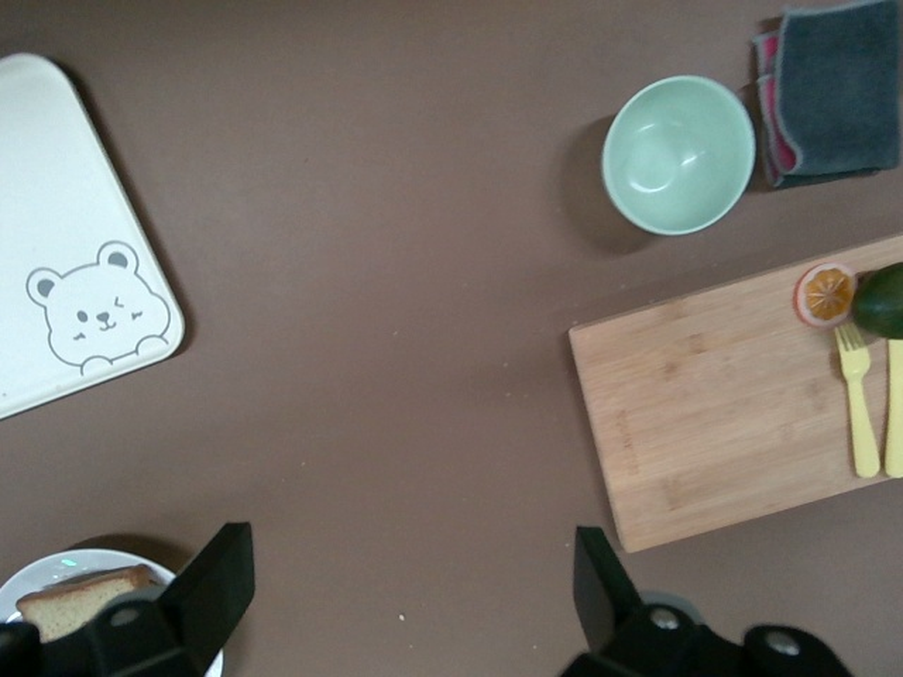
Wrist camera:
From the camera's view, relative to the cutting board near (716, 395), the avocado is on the right.
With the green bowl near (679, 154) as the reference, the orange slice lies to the right in the picture.
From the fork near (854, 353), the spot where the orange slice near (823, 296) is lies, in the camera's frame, 35 millimeters left, 52 millimeters up and 9 millimeters back.
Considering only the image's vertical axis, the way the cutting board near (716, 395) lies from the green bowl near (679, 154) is down.
